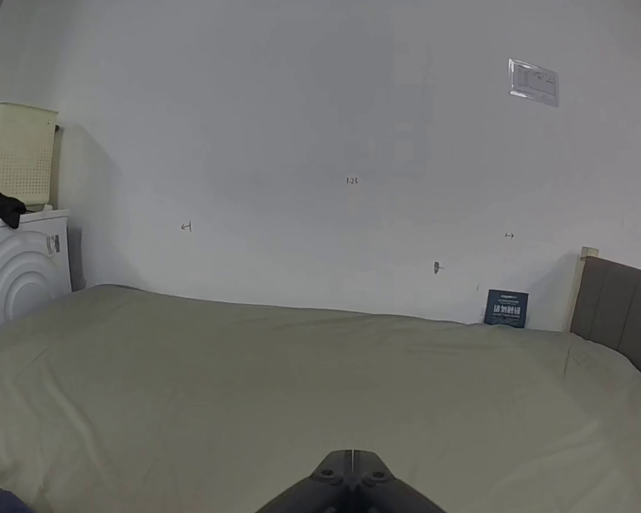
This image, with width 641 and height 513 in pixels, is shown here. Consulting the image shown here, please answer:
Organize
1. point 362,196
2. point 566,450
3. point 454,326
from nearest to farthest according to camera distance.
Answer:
1. point 566,450
2. point 454,326
3. point 362,196

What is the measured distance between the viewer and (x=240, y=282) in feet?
4.147

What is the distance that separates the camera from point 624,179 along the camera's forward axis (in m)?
0.992

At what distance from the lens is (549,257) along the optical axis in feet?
3.566

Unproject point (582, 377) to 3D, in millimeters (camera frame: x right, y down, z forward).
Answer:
(653, 281, 612)

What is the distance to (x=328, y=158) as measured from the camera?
1169mm

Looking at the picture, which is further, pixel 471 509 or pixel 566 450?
pixel 566 450

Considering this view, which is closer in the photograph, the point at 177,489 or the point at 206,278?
the point at 177,489

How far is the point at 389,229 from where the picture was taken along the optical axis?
1.167 meters

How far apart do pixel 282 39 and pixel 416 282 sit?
1071 millimetres

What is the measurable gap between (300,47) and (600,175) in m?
1.283

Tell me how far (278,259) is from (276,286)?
4.11 inches

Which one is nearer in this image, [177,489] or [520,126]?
[177,489]

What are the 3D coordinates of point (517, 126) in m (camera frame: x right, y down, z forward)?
(0.717, -0.521, 1.053)

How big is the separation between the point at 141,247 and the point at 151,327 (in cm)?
58.7

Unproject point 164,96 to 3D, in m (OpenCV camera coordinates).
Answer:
(-0.662, -0.689, 1.225)

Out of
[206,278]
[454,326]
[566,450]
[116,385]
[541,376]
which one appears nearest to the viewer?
[566,450]

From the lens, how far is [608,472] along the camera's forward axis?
1.009ft

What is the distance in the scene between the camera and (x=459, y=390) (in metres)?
0.602

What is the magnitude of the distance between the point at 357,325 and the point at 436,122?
77.0cm

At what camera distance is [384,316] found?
1.097m

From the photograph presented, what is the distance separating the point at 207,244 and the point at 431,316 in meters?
0.903

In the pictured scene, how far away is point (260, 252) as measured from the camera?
124.1 cm
